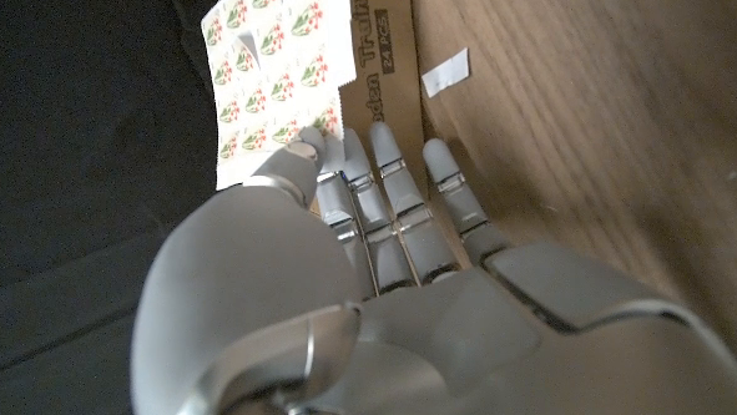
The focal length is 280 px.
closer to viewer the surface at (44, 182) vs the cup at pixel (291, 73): No cup in this image.
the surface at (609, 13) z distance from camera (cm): 10
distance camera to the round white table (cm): Can't see any round white table.
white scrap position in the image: (444, 74)
